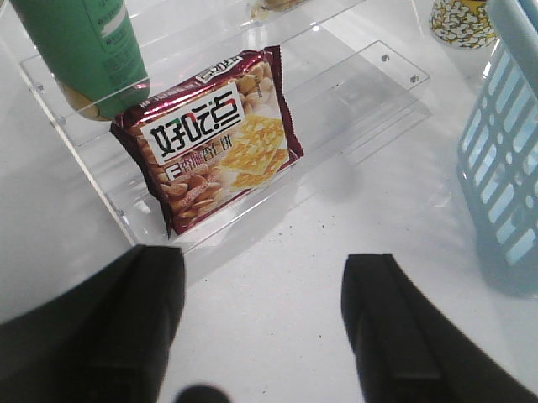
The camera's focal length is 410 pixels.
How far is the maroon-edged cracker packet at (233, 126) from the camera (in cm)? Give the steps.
Physical span: about 13.5 cm
Opposite edges: (144, 177), (284, 99)
Span in pixels = sqrt((284 - 144)^2 + (177 - 99)^2) = 160 px
Distance from the camera = focal length * physical span / span in pixels = 410 * 13.5 / 160 = 34.6 cm
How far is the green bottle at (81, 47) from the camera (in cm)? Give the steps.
Physical span: about 6.4 cm
Opposite edges: (48, 66), (130, 21)
Span in pixels = sqrt((130 - 48)^2 + (66 - 21)^2) = 94 px
Distance from the camera = focal length * physical span / span in pixels = 410 * 6.4 / 94 = 27.9 cm
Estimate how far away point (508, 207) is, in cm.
32.4
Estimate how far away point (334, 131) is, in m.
0.449
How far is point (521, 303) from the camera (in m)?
0.344
